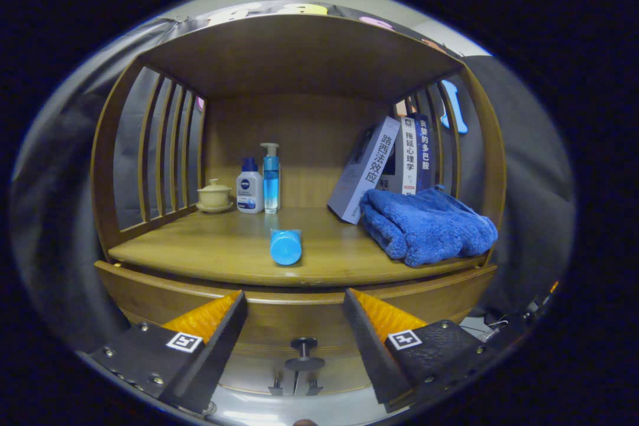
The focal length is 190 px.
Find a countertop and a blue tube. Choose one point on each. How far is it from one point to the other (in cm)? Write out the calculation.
Countertop: at (222, 249), depth ≈ 22.0 cm
Blue tube: at (286, 246), depth ≈ 18.1 cm
Difference in the image plane ≈ 8.1 cm
Depth difference = 22.0 - 18.1 = 3.9 cm
Distance = √(difference in the image plane² + depth difference²) = √(8.1² + 3.9²) = 9.0 cm
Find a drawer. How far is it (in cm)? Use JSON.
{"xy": [293, 313], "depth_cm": 14.1}
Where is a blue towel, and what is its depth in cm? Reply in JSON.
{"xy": [426, 225], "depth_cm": 17.2}
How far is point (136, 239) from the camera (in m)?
0.221
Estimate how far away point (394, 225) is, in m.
0.202
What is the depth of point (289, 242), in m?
0.179
